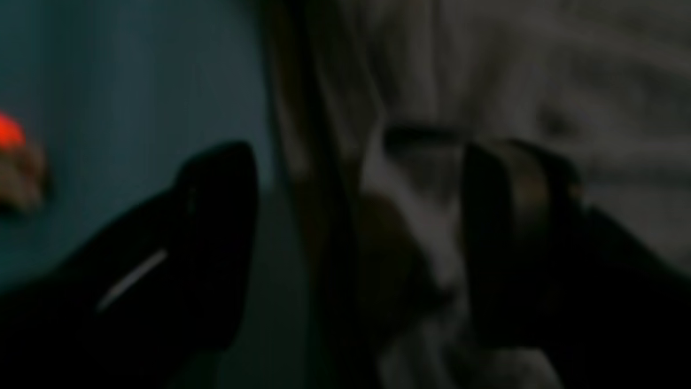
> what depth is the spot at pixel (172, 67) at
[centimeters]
~18.1cm
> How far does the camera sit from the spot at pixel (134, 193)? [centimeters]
~16.9cm
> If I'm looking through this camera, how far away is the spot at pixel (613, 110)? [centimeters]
~16.3cm
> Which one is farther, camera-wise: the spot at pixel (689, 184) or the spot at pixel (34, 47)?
the spot at pixel (34, 47)
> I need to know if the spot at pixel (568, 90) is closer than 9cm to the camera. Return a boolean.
false
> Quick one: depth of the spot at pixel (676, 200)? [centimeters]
~15.3cm
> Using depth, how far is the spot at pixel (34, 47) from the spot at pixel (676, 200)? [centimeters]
~23.4cm
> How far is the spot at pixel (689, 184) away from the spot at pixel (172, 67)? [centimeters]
~18.5cm
